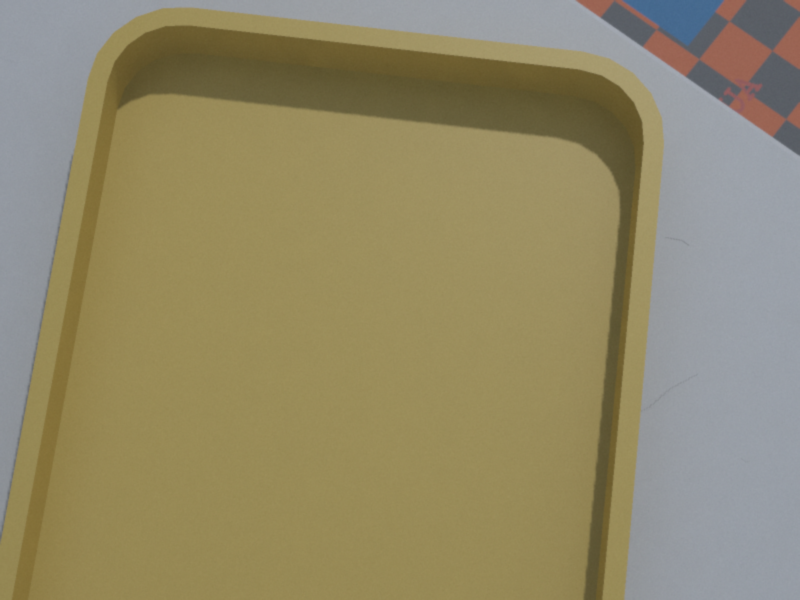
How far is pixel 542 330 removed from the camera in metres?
0.421

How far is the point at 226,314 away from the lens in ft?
1.384

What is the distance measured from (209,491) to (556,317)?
90 mm

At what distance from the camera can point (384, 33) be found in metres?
0.425

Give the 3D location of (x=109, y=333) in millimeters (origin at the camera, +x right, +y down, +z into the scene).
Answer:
(-68, 8, 421)

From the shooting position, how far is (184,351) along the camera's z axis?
419 mm

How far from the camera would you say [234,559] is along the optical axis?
0.405m

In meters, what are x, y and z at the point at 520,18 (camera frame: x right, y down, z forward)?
(0.030, -0.070, 0.447)

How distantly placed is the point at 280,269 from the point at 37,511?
0.260 feet

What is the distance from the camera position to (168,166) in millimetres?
433

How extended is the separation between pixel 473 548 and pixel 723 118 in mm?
123

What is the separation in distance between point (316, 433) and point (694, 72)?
2.681 feet

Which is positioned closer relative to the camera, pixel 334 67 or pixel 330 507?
pixel 330 507

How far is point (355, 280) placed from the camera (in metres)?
0.424

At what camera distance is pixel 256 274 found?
0.425 meters

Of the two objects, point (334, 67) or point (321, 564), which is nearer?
point (321, 564)

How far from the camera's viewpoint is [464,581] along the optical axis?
1.325 ft

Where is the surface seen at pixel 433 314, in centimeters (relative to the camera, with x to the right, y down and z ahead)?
(0.8, 0.3, 42.2)

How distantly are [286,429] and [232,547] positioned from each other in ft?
0.097

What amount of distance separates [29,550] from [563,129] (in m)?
0.159
